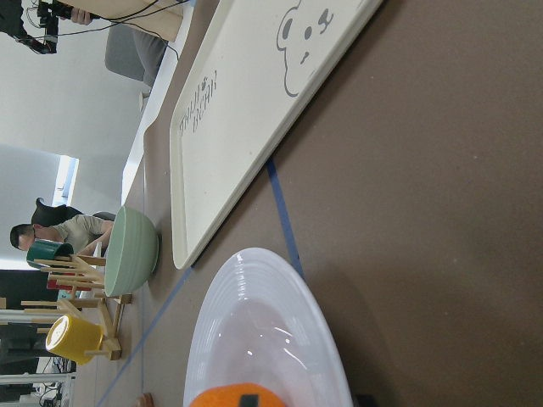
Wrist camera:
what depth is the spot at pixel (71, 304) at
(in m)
0.875
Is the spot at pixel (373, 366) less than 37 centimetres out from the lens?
Yep
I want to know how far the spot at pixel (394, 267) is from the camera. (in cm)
18.9
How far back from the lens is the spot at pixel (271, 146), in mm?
298
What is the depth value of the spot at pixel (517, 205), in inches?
5.6
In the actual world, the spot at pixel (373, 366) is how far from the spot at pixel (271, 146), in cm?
17.1
